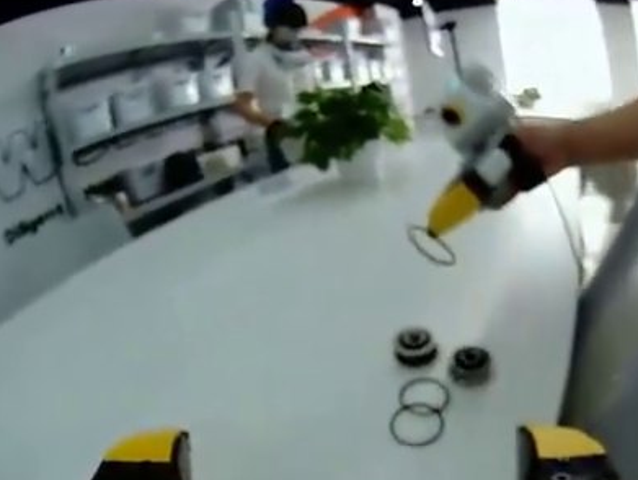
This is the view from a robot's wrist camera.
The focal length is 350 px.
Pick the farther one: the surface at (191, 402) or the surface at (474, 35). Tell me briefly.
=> It's the surface at (474, 35).
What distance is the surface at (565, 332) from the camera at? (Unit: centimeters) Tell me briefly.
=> It's about 28.5 cm away.
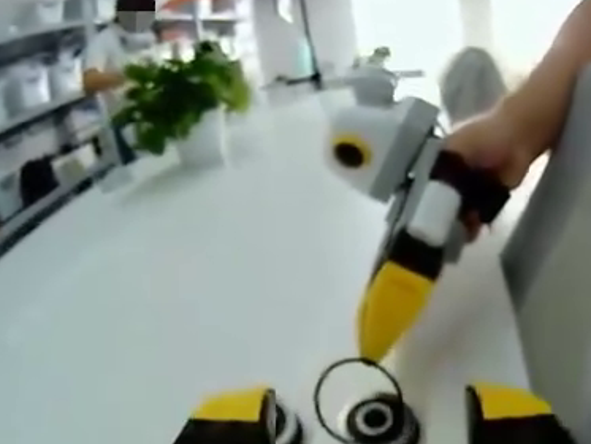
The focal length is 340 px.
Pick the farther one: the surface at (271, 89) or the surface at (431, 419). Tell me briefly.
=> It's the surface at (271, 89).
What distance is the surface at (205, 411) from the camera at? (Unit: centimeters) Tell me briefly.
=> It's about 9.3 cm away.
